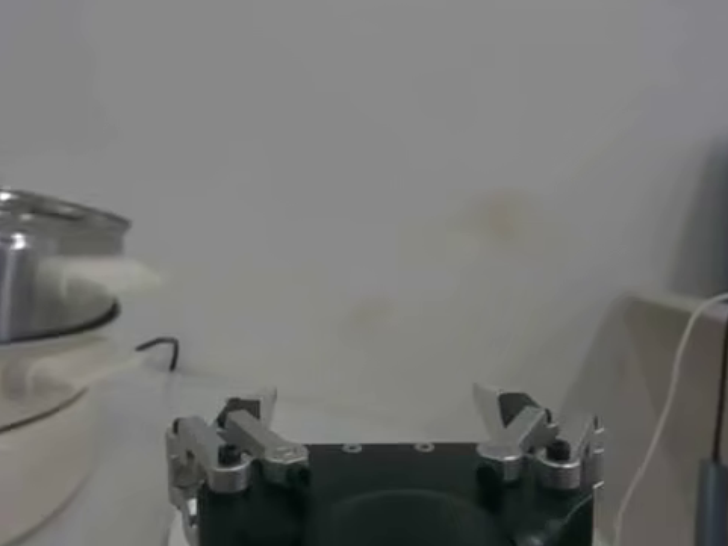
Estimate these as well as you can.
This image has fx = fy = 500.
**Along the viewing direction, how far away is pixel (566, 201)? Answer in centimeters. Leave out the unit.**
68.0

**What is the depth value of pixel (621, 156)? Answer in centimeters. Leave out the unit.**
67.5

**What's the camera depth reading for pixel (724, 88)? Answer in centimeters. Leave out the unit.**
66.7

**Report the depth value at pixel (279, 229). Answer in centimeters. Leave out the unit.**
68.0

